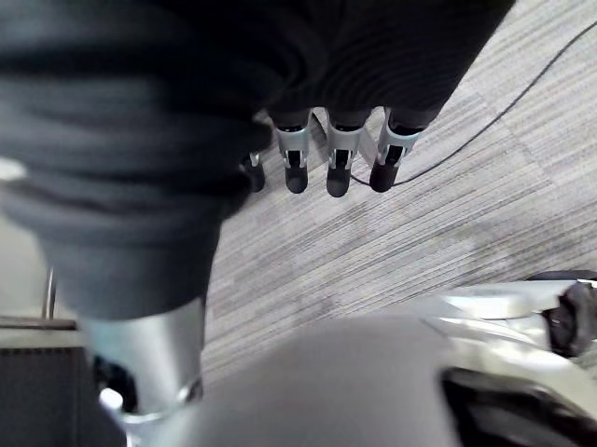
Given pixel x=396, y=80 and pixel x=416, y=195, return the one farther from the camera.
pixel x=416, y=195
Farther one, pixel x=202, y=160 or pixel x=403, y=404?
pixel x=403, y=404
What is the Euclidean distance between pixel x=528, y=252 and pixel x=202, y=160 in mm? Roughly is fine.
about 634 mm
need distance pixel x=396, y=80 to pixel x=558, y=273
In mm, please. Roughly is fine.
about 594 mm
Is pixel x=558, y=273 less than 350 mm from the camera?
no
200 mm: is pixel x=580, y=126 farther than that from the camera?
yes
